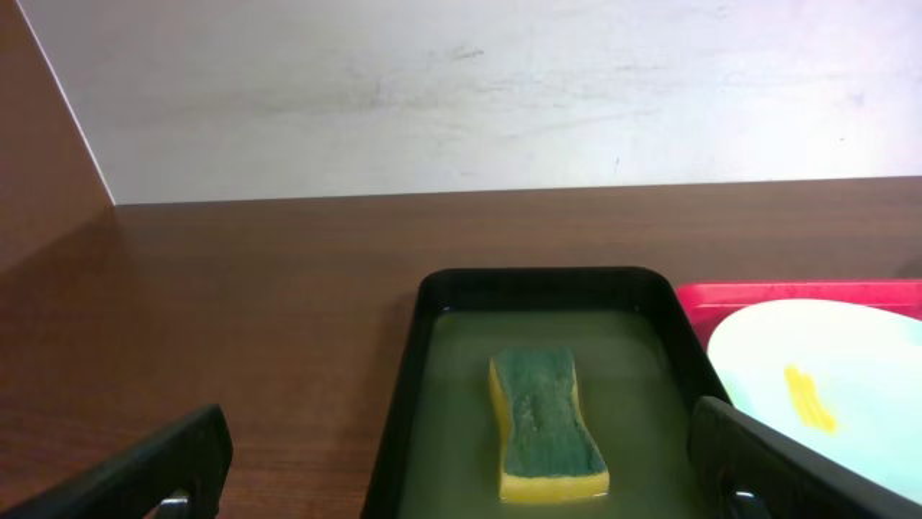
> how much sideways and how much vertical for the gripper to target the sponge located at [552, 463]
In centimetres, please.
4.7 to the right / 12.6 down
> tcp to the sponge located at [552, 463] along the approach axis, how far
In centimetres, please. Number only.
9.8
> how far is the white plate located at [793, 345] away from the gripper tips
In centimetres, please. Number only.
33.6
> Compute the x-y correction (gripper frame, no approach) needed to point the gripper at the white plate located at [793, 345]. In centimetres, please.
23.7 to the right / 12.8 down
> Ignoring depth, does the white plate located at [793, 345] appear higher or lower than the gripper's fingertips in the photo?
higher
